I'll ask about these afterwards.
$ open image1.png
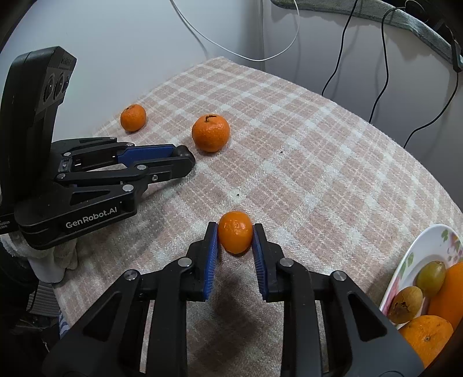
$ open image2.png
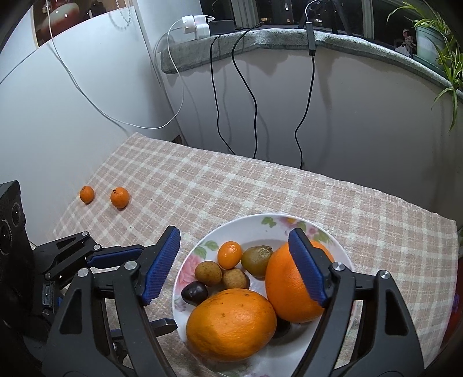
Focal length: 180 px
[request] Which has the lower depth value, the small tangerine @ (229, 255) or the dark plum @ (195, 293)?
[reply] The dark plum.
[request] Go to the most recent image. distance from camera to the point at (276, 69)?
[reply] About 12.4 in.
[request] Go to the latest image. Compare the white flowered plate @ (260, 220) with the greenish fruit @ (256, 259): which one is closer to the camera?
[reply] The greenish fruit.
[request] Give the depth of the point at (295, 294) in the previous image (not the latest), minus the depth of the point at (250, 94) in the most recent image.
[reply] -13.3 in.
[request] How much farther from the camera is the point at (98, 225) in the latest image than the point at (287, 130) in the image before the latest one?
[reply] 3.2 in.
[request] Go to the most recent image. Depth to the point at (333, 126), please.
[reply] About 13.6 in.
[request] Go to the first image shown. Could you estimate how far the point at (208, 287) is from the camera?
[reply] About 2.8 in.
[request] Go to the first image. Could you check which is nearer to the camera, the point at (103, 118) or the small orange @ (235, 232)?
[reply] The small orange @ (235, 232).
